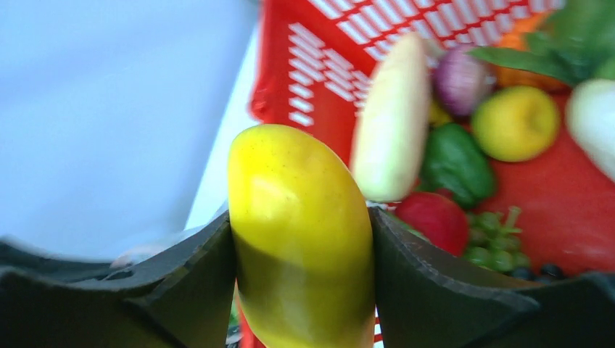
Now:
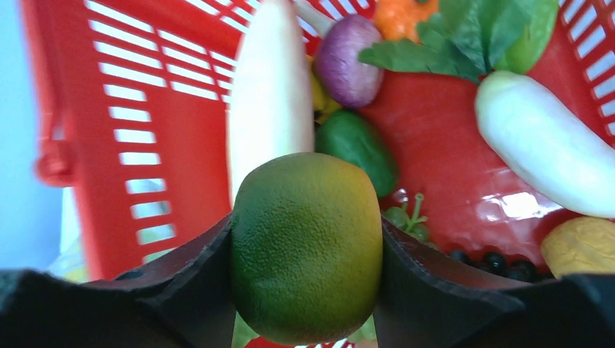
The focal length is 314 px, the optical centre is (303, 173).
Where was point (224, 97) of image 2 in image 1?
[356, 103]
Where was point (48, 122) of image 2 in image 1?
[261, 82]
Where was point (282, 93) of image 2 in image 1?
[407, 94]
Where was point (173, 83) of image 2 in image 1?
[327, 82]
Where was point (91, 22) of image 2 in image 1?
[290, 36]
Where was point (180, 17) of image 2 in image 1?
[339, 43]
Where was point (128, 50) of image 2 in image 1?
[307, 55]
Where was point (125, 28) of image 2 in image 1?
[307, 43]
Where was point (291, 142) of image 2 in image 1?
[408, 128]
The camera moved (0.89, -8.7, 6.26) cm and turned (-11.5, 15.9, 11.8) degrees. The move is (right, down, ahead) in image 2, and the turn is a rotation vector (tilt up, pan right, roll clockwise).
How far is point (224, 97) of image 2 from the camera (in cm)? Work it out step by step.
Same point in image 1: (356, 103)
Lens distortion: small
Corrected for the turn = (356, 103) rotated by (11.5, -15.9, -11.8) degrees = (246, 32)
Parallax in y = 32 − 97 = -65 px
Pixels from centre = 32 − 173 = -141 px
Depth = (focal length × move down − pixels from centre × move ahead) ÷ parallax = (314 × (-8.7) − (-141) × 6.26) ÷ (-65) = (-2731.8 − (-882.66)) ÷ (-65) = -1849.14 ÷ (-65) = 28.4 cm
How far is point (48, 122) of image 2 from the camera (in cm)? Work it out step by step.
Same point in image 1: (261, 82)
Lens distortion: small
Corrected for the turn = (261, 82) rotated by (11.5, -15.9, -11.8) degrees = (129, 19)
Parallax in y = 19 − 122 = -103 px
Pixels from centre = 19 − 173 = -154 px
Depth = (focal length × move down − pixels from centre × move ahead) ÷ parallax = (314 × (-8.7) − (-154) × 6.26) ÷ (-103) = (-2731.8 − (-964.04)) ÷ (-103) = -1767.76 ÷ (-103) = 17.2 cm
